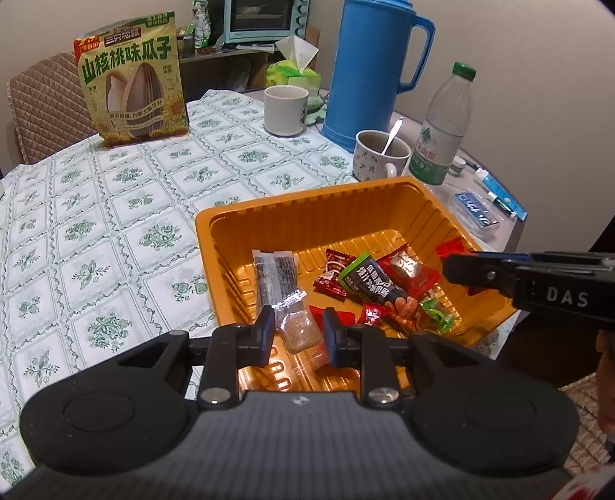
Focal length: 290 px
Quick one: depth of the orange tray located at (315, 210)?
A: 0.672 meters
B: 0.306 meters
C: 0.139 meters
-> B: 0.306 meters
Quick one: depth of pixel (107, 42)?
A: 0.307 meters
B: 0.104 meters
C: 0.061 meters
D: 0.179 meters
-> A: 0.307 meters
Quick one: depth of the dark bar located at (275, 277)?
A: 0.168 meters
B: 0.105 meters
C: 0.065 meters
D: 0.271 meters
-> D: 0.271 meters
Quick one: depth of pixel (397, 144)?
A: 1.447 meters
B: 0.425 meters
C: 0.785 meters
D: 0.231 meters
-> B: 0.425 meters
